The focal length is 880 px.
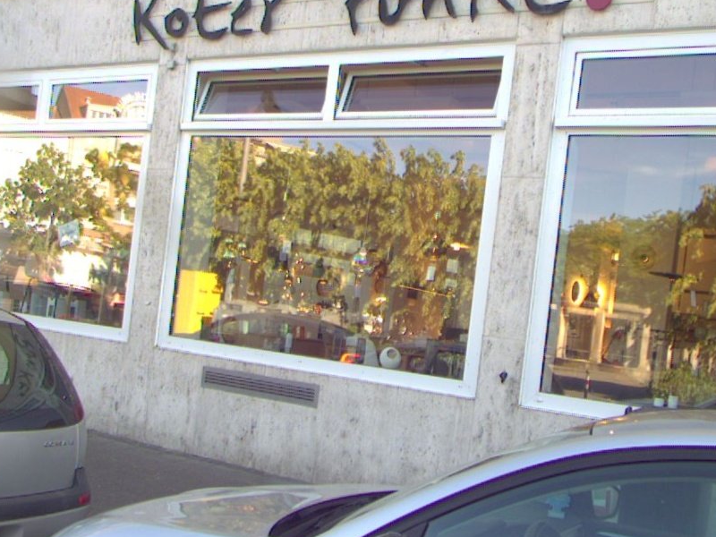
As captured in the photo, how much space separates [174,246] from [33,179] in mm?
3963

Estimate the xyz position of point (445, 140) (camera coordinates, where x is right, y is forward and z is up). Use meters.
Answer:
(0.69, 7.11, 0.98)

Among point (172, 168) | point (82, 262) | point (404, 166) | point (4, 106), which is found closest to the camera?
point (172, 168)

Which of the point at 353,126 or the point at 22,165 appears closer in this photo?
the point at 353,126

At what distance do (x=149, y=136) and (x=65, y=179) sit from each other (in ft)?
11.9

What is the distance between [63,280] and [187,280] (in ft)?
5.28

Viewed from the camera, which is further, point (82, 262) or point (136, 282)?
point (82, 262)

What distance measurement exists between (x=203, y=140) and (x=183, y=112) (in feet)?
0.97

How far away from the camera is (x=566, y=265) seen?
6469 millimetres

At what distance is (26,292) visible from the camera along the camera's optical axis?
1127 cm

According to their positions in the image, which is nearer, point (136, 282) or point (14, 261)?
point (136, 282)

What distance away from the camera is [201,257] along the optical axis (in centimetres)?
861

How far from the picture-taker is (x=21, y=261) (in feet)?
33.1

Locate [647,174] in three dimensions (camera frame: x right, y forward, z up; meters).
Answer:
(3.74, 11.48, 1.15)

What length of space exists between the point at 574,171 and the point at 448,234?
642 centimetres

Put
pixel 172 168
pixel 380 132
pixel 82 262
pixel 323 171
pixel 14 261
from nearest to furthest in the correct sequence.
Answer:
pixel 380 132 → pixel 172 168 → pixel 82 262 → pixel 14 261 → pixel 323 171

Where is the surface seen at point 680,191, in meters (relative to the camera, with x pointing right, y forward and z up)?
(4.08, 11.24, 0.92)

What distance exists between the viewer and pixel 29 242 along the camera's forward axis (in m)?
10.2

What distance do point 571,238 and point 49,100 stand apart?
5.68m

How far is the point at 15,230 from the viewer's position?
11136mm

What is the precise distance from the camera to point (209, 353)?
794 cm

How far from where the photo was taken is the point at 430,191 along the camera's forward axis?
12642 millimetres

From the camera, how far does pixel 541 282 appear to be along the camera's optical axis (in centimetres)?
644
